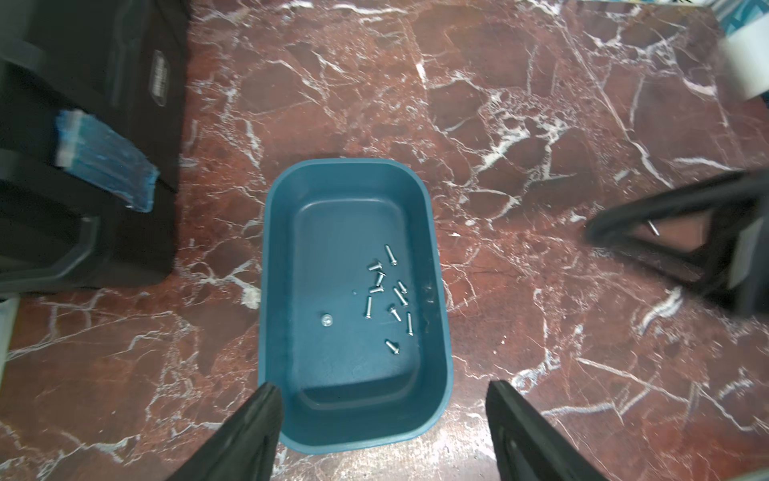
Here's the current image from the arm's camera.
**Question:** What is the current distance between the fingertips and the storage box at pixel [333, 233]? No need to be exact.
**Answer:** Something like 24 centimetres.

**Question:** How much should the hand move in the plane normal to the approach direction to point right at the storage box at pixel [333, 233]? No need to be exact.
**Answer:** Move 6 centimetres left and 5 centimetres down.

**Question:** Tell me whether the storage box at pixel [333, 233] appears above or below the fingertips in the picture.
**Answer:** In the picture, the storage box at pixel [333, 233] is above the fingertips.

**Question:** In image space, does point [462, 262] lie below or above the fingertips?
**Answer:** In the camera image, point [462, 262] is above the fingertips.

